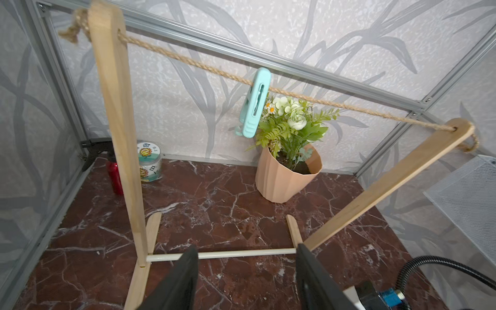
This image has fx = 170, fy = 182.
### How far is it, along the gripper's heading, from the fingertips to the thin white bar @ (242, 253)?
That'd be 23.7 cm.

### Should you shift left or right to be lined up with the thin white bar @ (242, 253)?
Going by the photo, left.

